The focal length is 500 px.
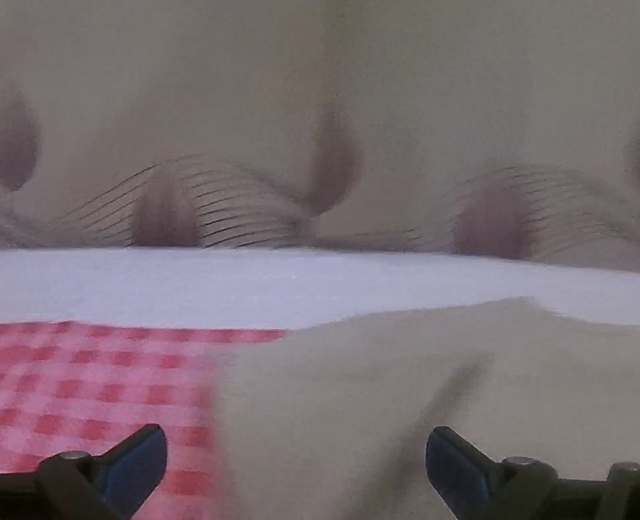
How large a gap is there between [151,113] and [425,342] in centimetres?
25.0

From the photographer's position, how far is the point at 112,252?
39.1 cm

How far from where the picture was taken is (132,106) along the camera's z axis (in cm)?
34.2

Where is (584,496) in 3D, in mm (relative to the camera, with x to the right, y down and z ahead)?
(52, 44, 79)

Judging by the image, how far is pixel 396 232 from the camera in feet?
1.21

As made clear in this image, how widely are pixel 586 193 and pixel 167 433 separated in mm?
349

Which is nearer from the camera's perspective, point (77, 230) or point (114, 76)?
point (114, 76)

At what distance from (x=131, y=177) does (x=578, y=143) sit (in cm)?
34.7

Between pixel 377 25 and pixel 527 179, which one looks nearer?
pixel 377 25

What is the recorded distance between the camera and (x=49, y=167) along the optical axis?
36.2cm

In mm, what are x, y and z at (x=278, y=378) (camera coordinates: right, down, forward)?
(-19, 56, 230)

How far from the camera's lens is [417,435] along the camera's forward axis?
0.667ft

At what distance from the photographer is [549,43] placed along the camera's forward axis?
313mm

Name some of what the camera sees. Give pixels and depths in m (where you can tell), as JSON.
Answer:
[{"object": "small cream garment", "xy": [539, 403], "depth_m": 0.224}, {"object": "white sheet band", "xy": [185, 285]}, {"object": "beige curtain", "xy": [305, 68], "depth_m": 0.324}]

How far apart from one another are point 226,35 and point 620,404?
335 mm

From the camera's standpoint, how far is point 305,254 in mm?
382

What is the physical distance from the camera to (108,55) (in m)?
0.32
